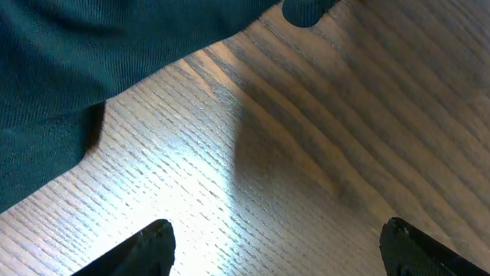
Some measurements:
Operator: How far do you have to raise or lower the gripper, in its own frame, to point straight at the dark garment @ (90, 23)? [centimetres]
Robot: 5.8 up
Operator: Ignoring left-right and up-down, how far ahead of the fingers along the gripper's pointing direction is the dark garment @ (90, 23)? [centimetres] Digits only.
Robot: 5.5
